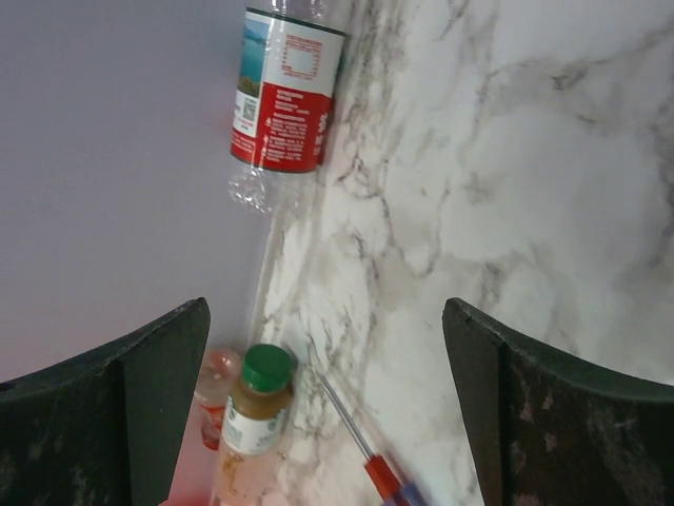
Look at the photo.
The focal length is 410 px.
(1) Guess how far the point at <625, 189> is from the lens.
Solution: 6.1 inches
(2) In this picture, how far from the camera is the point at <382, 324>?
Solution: 10.5 inches
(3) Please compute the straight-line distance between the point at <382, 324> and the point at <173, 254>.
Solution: 7.5 inches
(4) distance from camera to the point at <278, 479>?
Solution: 15.9 inches
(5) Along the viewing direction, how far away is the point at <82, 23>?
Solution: 9.2 inches
